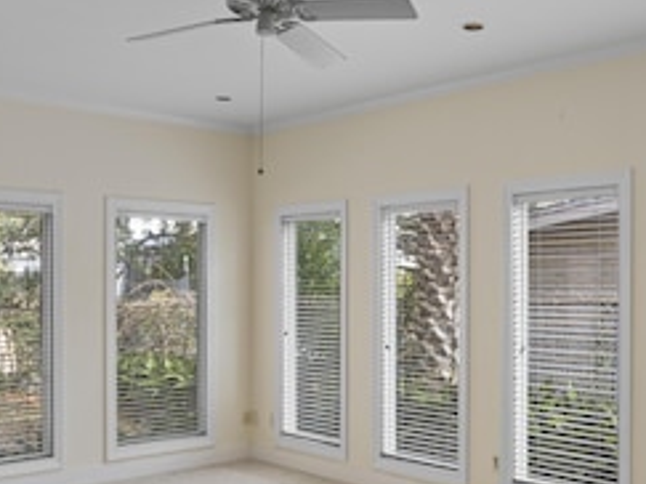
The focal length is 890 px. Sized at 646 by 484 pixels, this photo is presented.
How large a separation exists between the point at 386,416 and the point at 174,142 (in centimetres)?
267

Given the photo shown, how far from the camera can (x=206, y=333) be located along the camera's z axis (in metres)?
7.18

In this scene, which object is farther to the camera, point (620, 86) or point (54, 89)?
point (54, 89)

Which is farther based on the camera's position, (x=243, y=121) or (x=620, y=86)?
(x=243, y=121)

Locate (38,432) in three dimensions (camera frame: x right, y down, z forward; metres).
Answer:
(-1.93, 1.33, 6.45)

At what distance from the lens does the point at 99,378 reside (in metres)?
6.65

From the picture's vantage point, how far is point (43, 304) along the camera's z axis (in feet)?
21.3

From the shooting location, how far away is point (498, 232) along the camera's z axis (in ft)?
17.7

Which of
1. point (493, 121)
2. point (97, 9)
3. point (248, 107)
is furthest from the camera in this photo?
point (248, 107)

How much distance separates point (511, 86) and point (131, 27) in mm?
2183

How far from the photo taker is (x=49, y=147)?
6513 mm

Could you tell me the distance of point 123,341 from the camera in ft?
22.5

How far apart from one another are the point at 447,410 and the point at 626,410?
1.41m

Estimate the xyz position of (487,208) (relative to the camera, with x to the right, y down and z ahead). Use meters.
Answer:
(1.03, -0.20, 5.48)

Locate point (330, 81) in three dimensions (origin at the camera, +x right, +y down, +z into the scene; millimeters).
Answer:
(78, -1026, 5878)

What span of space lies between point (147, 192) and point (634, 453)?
4.06m

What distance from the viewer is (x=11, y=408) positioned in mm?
6344

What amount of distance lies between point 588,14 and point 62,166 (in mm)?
3847

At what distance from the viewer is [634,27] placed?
14.7ft

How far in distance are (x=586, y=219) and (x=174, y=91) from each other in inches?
115

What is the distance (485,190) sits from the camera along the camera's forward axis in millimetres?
5505

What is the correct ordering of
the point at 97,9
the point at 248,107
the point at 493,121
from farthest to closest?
1. the point at 248,107
2. the point at 493,121
3. the point at 97,9

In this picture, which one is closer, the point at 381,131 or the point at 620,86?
the point at 620,86
